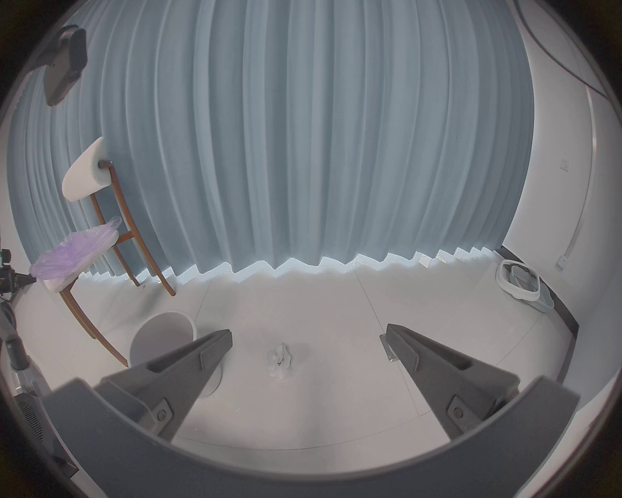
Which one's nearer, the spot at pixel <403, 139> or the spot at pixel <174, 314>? The spot at pixel <174, 314>.
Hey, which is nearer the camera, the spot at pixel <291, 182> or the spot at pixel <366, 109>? The spot at pixel <366, 109>.
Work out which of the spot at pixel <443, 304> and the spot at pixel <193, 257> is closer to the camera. The spot at pixel <443, 304>.
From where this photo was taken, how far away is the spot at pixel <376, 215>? About 29.8 inches.
